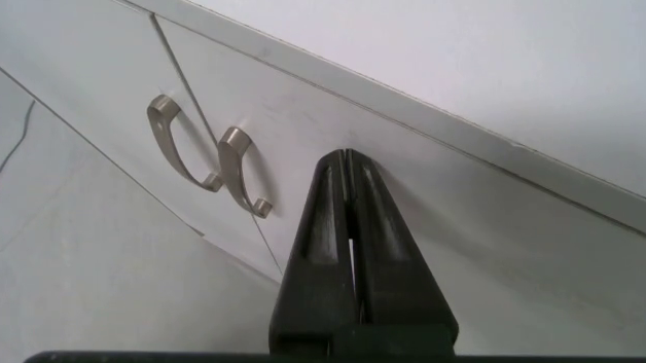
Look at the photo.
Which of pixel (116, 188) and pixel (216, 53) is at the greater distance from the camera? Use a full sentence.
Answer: Out of pixel (116, 188) and pixel (216, 53), the one further from the camera is pixel (116, 188).
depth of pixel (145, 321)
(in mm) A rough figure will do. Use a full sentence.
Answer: In camera coordinates, pixel (145, 321) has a depth of 896 mm.
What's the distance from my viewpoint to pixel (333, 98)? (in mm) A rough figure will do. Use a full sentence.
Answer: From where the picture was taken, pixel (333, 98) is about 116 mm away.
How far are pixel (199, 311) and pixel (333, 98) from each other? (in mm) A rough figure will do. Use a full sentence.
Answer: Pixel (199, 311) and pixel (333, 98) are 945 mm apart.
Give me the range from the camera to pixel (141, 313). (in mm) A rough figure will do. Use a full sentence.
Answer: From where the picture was taken, pixel (141, 313) is about 903 mm away.
